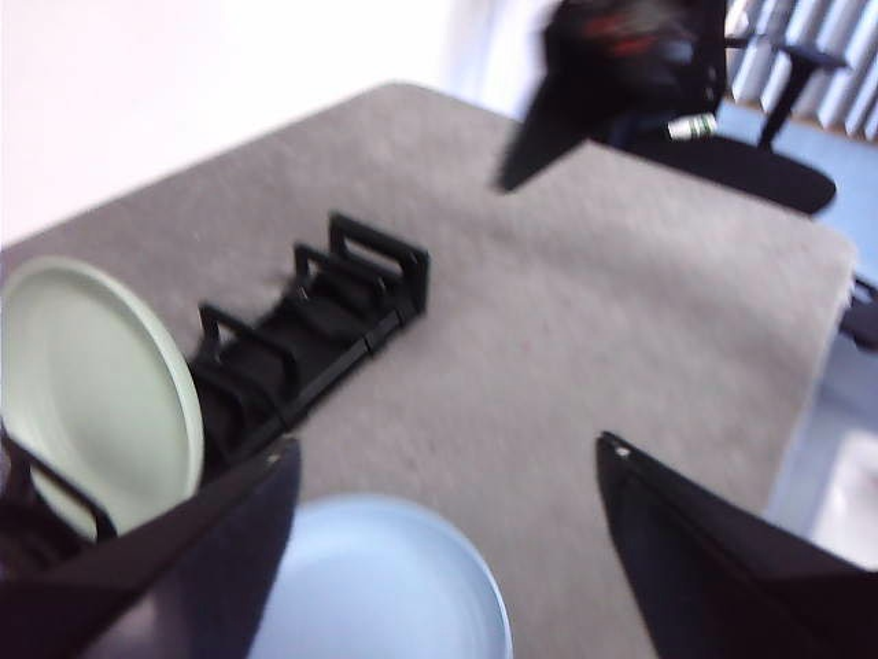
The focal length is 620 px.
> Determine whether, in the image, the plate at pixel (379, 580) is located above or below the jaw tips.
Below
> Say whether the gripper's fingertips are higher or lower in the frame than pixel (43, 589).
Higher
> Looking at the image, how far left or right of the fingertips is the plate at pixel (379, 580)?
Left by 48 millimetres
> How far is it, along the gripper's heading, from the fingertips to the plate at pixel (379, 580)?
229 millimetres
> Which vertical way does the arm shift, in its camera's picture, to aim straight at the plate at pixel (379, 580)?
Down
